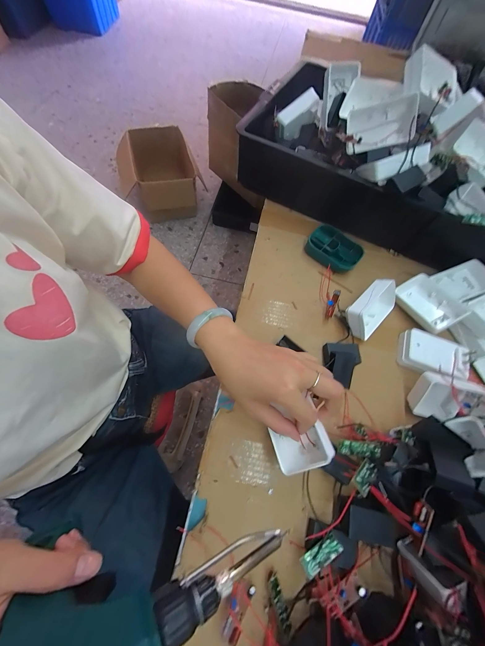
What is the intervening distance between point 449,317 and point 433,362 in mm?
90

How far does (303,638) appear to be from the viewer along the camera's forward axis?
225 mm

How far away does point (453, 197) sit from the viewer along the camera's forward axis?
1.188 feet

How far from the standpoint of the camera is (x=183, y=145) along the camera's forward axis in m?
1.440

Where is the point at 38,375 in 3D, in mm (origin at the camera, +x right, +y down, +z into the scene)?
(-173, 45, 204)

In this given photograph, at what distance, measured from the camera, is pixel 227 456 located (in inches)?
11.41

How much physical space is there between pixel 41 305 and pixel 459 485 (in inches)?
15.73

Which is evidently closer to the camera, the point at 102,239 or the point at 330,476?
the point at 102,239

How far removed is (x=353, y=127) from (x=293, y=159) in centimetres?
10.6

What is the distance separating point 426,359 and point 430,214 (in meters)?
0.223

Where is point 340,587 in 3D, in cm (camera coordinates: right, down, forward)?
(9.6, 26.1, 23.6)

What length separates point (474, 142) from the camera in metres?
0.380

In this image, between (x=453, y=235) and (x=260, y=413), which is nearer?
(x=260, y=413)

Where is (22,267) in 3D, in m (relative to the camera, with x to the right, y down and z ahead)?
(-0.164, -0.042, 0.179)

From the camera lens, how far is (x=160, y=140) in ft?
4.881

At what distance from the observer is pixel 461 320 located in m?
0.364

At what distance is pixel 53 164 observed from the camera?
20.9 centimetres

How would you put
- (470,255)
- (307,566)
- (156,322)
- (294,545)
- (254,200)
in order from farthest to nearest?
(254,200) → (156,322) → (470,255) → (294,545) → (307,566)

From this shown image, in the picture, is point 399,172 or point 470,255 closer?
point 399,172

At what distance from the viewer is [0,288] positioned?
0.545 feet

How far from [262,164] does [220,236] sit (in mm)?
1015

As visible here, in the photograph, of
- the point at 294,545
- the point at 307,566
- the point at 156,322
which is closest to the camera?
the point at 307,566

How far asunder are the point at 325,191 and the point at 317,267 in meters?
0.131
